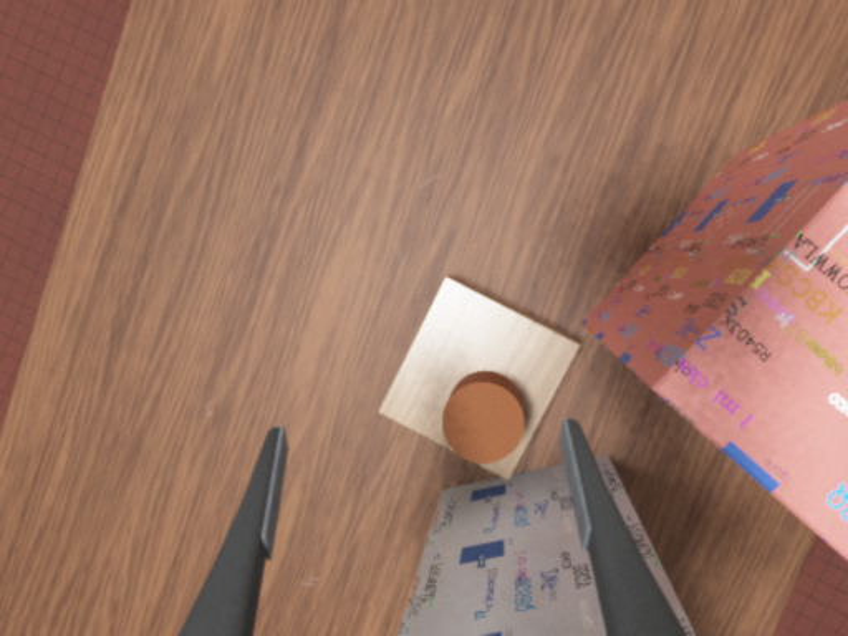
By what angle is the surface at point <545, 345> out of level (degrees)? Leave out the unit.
0
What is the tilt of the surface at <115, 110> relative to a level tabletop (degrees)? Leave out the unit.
0
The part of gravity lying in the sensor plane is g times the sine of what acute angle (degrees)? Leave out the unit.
8
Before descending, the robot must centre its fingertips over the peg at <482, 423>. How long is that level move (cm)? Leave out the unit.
2.8
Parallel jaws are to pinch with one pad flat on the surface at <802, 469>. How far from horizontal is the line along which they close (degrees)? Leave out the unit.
90
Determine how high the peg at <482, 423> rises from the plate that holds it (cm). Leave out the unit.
3.2
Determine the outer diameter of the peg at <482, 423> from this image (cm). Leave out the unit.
3.2
